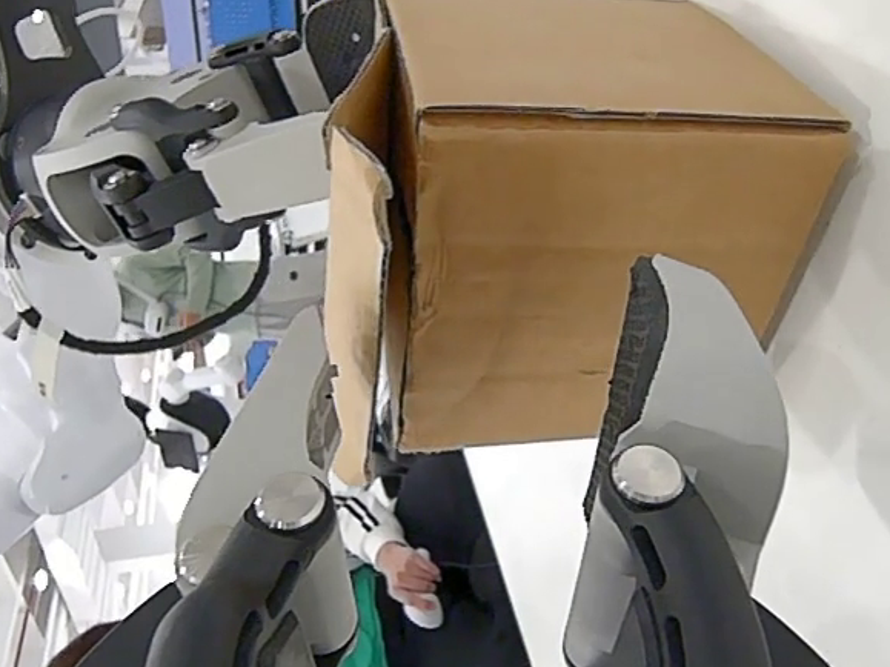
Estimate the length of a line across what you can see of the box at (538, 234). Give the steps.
Real size ≈ 9.6 cm
Edge pixels: (330, 231), (810, 239)
Size in the image = √((810 - 330)² + (239 - 231)²) = 480 px
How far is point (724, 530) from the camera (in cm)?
8.8
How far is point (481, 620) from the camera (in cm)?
120.8
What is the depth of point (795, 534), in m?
0.167
